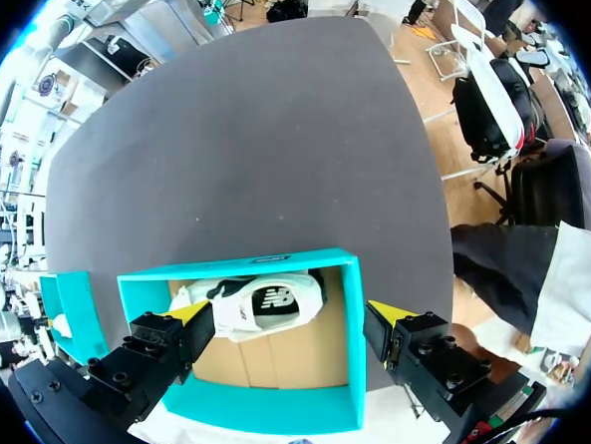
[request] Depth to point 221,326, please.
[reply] 27.4cm
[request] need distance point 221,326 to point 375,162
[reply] 38.3cm
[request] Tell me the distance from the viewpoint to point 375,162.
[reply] 36.3cm
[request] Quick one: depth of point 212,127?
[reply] 40.0cm
